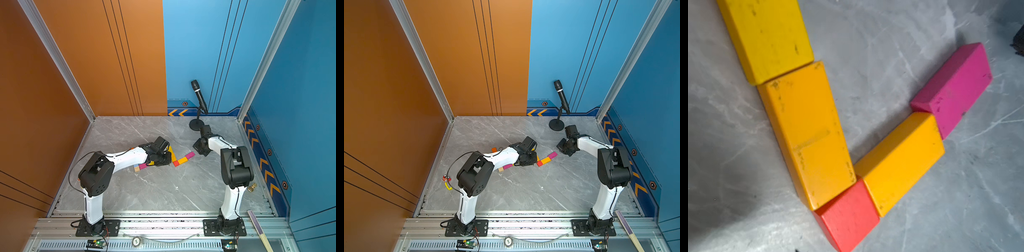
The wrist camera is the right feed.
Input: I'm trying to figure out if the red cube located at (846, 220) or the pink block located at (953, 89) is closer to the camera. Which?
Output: The red cube, by the look of it.
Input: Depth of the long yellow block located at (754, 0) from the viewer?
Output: About 3.5 inches.
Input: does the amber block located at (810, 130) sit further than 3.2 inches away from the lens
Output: Yes
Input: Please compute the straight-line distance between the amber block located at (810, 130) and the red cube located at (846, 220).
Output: That's roughly 2.0 inches.
